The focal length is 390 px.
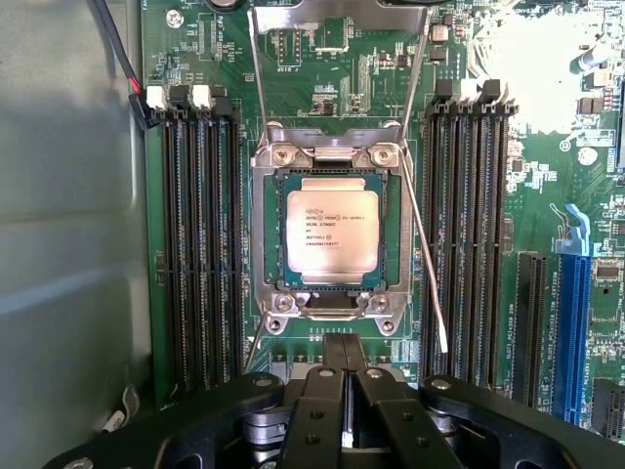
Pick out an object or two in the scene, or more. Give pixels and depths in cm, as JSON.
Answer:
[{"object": "cpu", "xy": [331, 232], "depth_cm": 18.1}]

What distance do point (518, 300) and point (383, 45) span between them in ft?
0.459

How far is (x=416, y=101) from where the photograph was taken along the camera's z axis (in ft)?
0.597

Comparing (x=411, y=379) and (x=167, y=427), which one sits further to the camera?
(x=411, y=379)

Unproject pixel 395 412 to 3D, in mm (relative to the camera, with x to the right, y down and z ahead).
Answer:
(19, 39, 86)

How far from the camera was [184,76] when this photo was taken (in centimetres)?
18.4

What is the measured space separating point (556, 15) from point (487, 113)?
0.195ft

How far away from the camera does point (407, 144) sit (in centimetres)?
18.4

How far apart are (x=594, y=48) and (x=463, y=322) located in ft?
0.465

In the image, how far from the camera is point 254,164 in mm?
182

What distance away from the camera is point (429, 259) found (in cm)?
18.5

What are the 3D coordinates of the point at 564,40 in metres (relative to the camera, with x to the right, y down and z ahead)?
(0.118, -0.093, 0.178)

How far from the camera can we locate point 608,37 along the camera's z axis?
177 mm

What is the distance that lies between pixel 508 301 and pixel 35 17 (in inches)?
8.72

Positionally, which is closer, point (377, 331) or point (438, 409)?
point (438, 409)

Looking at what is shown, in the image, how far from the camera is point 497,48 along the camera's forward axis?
7.04 inches

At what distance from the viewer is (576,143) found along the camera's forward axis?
0.182 m

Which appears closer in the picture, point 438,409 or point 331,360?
point 438,409
